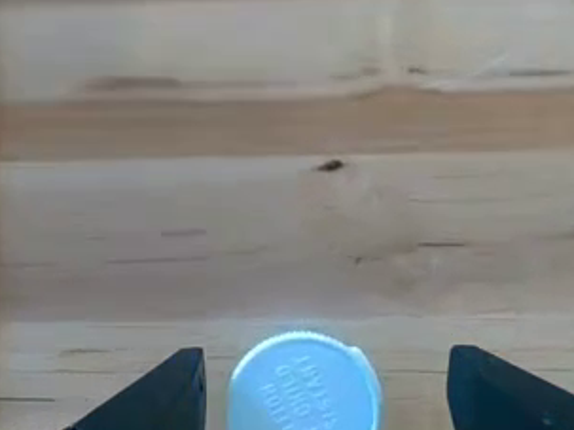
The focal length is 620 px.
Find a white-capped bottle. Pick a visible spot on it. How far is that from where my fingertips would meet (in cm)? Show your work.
Where the fingertips would meet: at (338, 369), depth ≈ 10.9 cm
White-capped bottle: at (305, 410), depth ≈ 10.3 cm
Forward = object depth − fingertip depth = 10.3 − 10.9 = -0.6 cm
Right of the fingertips ≈ -0.6 cm
Down from the fingertips ≈ 0.6 cm
Distance = √(forward² + right² + down²) = √((-0.6)² + (-0.6)² + 0.6²) = 1.0 cm
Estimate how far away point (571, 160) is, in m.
0.170
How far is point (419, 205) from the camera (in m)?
0.169
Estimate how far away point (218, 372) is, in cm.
16.6
